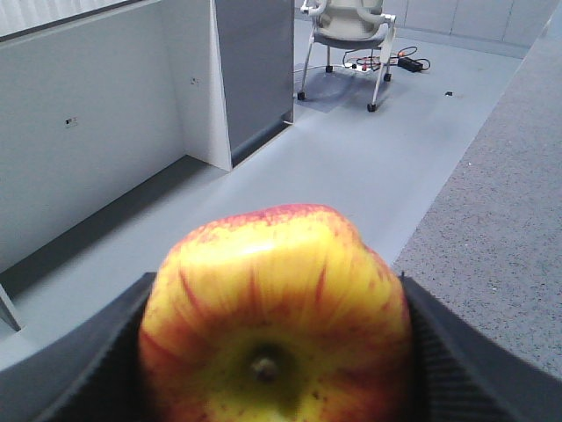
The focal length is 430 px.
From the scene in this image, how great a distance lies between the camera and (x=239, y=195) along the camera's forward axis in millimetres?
2118

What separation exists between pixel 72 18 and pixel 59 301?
0.998 metres

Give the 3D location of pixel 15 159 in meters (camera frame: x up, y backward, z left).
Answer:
(0.144, -1.654, 1.000)

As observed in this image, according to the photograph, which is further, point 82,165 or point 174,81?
point 174,81

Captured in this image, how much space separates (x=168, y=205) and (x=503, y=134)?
155.1 cm

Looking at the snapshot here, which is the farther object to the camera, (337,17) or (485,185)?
(337,17)

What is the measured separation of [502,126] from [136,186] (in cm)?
175.2

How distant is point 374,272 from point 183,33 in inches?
81.35

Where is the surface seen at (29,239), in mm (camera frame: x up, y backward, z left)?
(-175, -1818, 1040)

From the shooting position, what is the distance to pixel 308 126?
2665mm

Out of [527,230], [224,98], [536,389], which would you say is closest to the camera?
[536,389]

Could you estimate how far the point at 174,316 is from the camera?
0.090 meters

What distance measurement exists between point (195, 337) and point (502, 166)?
83.4cm

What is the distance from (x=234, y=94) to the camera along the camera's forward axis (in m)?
2.113

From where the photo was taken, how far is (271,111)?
2459mm

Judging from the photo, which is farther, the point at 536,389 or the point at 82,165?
the point at 82,165

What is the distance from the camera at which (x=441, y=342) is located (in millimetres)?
81

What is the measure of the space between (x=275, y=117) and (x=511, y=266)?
2030 mm

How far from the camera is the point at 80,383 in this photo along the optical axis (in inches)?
2.69

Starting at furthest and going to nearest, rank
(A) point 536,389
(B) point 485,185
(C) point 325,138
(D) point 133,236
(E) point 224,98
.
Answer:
(C) point 325,138 → (E) point 224,98 → (D) point 133,236 → (B) point 485,185 → (A) point 536,389

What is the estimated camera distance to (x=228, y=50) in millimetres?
1972

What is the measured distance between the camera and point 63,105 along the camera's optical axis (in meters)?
1.742

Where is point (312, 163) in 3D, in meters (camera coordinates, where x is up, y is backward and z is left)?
(0.186, -2.338, -0.174)
